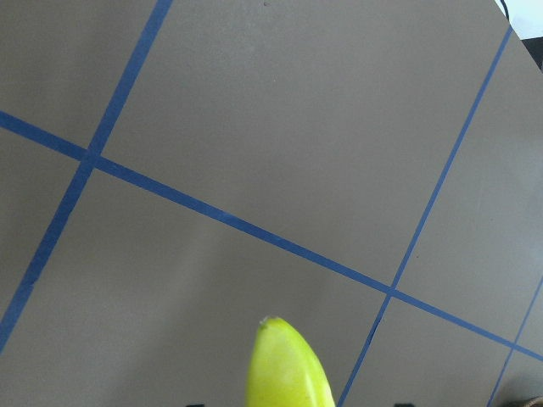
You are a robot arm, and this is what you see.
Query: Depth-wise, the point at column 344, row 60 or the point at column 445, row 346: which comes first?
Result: point at column 344, row 60
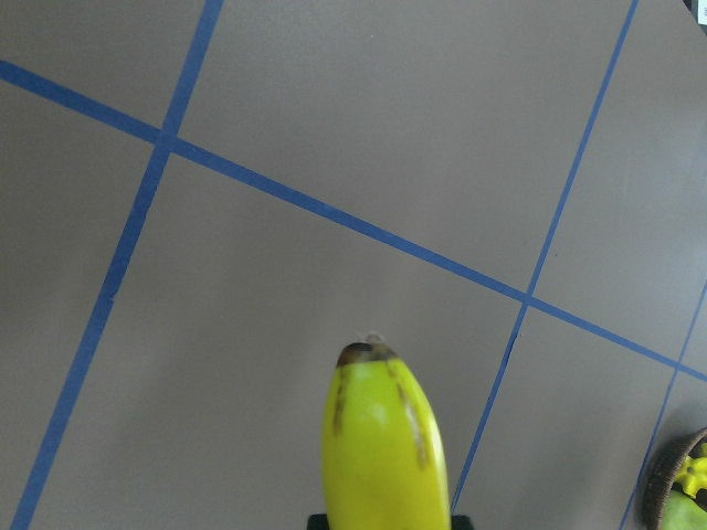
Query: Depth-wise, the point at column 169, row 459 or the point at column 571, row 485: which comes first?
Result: point at column 169, row 459
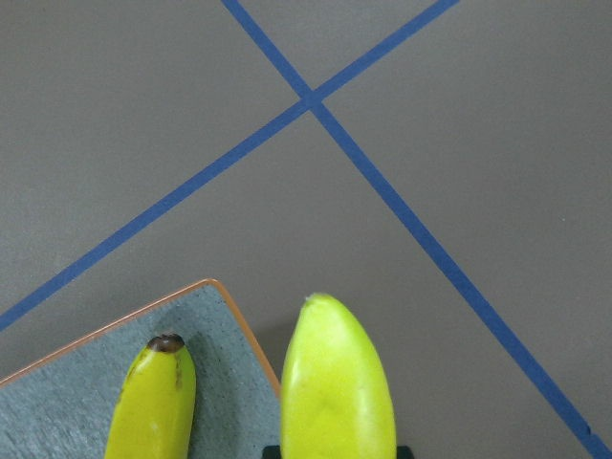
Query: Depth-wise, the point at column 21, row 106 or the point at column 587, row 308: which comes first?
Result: point at column 587, row 308
